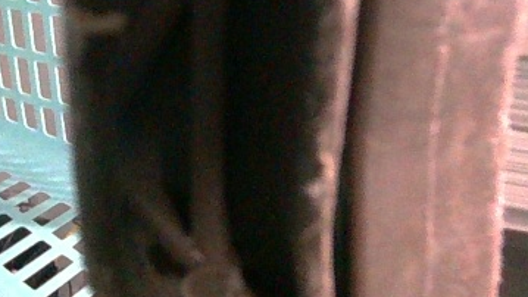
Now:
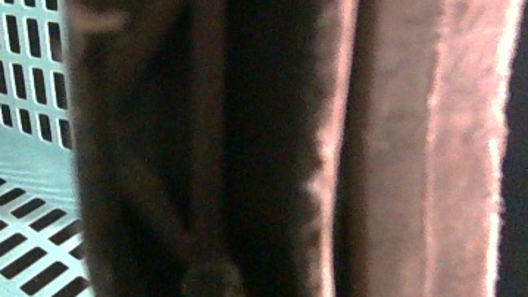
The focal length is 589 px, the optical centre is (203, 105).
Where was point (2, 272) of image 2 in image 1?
[6, 266]
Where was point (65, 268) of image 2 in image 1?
[69, 262]
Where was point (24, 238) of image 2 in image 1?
[28, 232]
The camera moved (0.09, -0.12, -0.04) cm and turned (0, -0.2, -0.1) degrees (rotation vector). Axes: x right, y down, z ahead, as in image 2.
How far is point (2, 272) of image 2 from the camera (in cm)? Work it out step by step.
Same point in image 1: (6, 266)
Lens distortion: small
Without the rotation = (6, 266) rotated by (0, 0.2, 0.1) degrees = (8, 265)
Disparity in y = 265 - 272 = -7 px, too small to triangulate
Depth by eye: about 27.0 cm
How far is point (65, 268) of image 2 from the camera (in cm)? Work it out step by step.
Same point in image 1: (69, 262)
Lens distortion: small
Without the rotation = (69, 262) rotated by (0, 0.2, 0.1) degrees = (71, 262)
Disparity in x = 71 - 65 = 6 px, too small to triangulate
Depth by eye: about 27.3 cm
